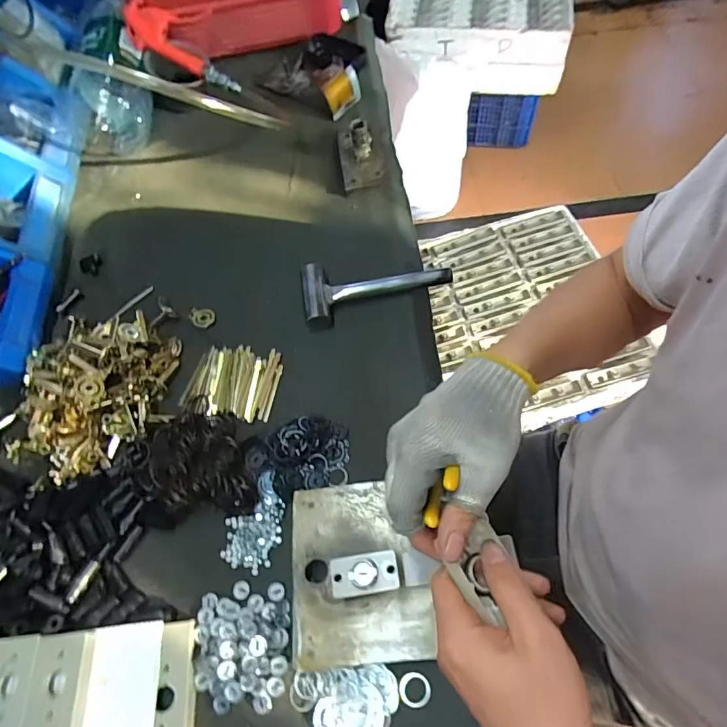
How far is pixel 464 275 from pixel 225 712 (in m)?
0.906

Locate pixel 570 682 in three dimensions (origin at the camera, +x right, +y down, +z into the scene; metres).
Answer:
(0.113, 0.174, 0.230)

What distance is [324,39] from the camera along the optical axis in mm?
779

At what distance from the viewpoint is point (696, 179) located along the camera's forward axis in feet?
1.012

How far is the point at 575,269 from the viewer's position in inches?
40.66

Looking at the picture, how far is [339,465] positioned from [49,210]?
20.67 inches

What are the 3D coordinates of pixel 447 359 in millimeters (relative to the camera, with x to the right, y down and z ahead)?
(177, -6, 944)

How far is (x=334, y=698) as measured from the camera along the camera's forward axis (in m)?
0.360

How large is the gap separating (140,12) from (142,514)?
719 millimetres

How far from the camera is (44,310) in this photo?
0.579 metres

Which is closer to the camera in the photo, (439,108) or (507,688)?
(507,688)

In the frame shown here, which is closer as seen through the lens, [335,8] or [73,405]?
[73,405]

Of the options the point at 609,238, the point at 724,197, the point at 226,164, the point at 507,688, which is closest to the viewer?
the point at 507,688

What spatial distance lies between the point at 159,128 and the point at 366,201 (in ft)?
1.221

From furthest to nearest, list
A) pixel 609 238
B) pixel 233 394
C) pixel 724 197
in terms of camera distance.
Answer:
pixel 609 238 → pixel 233 394 → pixel 724 197

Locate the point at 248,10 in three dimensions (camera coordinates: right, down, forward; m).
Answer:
(-0.181, -0.559, 0.773)

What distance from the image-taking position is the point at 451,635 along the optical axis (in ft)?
0.886

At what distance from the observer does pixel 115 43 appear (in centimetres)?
72.7

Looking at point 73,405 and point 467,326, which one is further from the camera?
point 467,326

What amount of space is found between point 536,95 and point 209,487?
167.1cm

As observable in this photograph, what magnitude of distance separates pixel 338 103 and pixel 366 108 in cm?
4.4

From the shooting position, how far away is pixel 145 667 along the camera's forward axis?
38.5 centimetres

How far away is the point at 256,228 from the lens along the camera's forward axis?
0.620 m
